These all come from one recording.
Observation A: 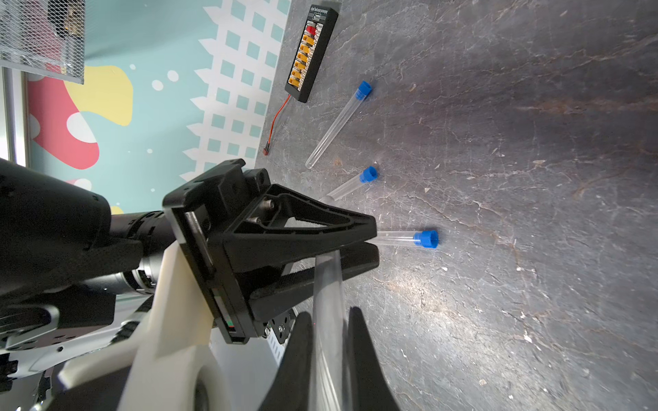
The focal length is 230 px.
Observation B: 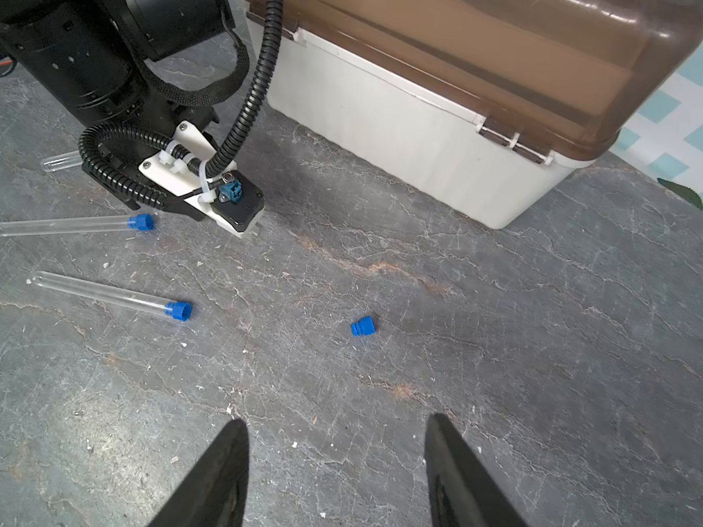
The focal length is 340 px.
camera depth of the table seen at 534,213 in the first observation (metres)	0.178
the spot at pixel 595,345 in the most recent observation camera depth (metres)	0.345
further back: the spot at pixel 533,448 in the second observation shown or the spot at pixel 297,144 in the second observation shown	spot at pixel 297,144 in the second observation shown
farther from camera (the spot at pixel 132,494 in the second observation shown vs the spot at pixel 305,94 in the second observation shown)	spot at pixel 305,94 in the second observation shown
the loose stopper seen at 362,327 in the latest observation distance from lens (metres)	0.322
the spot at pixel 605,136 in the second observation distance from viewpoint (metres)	0.239
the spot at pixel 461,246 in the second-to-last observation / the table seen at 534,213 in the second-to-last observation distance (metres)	0.059
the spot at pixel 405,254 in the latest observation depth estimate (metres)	0.361
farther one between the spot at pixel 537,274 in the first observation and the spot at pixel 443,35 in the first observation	spot at pixel 443,35 in the first observation
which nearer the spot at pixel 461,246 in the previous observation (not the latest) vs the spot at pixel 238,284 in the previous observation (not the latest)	spot at pixel 238,284 in the previous observation (not the latest)
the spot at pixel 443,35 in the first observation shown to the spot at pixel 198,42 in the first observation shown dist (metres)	0.514
